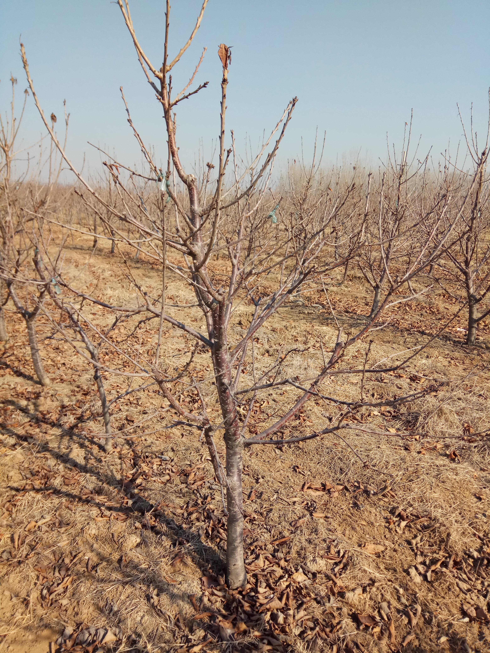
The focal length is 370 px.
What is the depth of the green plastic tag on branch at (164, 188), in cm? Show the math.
Endpoints: (162, 174), (166, 203)
True span ~ 8.8 cm
Span in pixels = sqrt((166 - 162)**2 + (203 - 174)**2) = 29 px
Depth = focal length * true span / span in pixels = 370 * 8.8 / 29 = 112.3 cm
